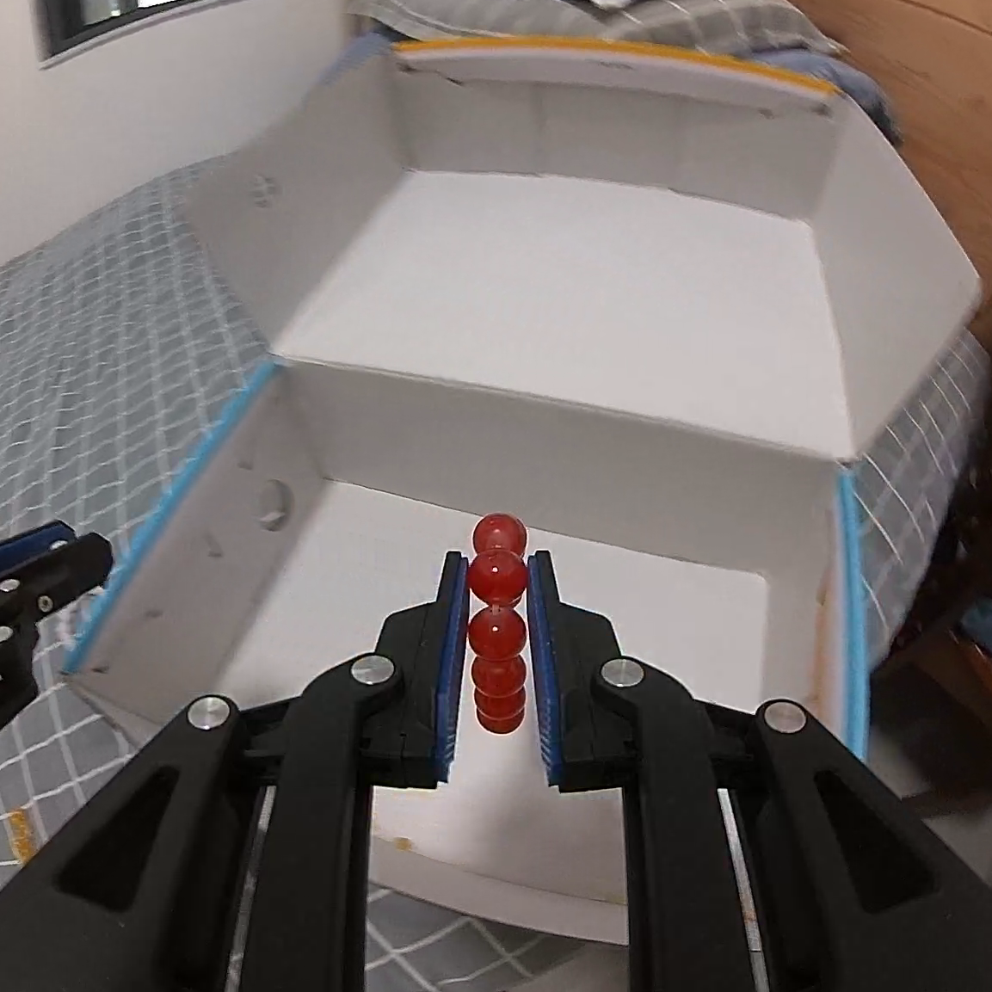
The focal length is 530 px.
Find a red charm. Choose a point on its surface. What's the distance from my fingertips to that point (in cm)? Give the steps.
Where the fingertips would meet: pixel (507, 585), depth ~ 12.9 cm
Red charm: pixel (496, 532), depth ~ 12.7 cm
Forward = object depth - fingertip depth = 12.7 - 12.9 = -0.2 cm
Right of the fingertips ~ -0.3 cm
Down from the fingertips ~ -1.4 cm
Straight-line distance = sqrt(forward**2 + right**2 + down**2) = sqrt((-0.2)**2 + (-0.3)**2 + (-1.4)**2) = 1.4 cm
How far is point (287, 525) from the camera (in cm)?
34.3
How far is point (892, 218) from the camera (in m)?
0.205
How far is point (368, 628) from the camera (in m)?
0.307
